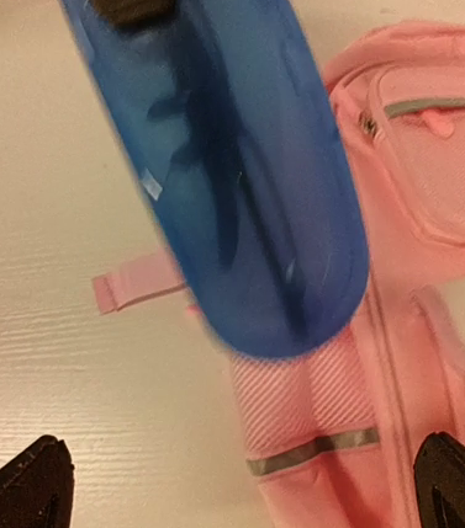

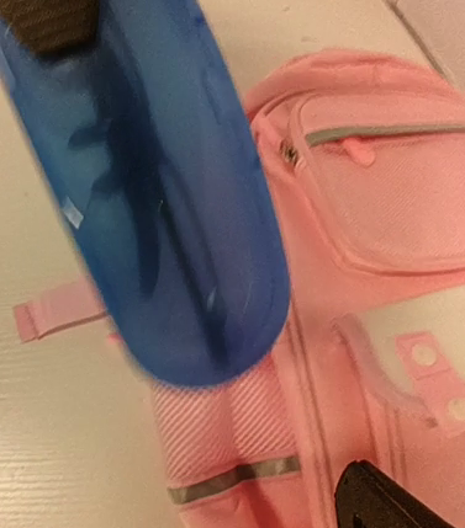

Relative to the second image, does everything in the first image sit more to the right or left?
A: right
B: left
A
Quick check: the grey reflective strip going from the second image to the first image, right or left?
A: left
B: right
B
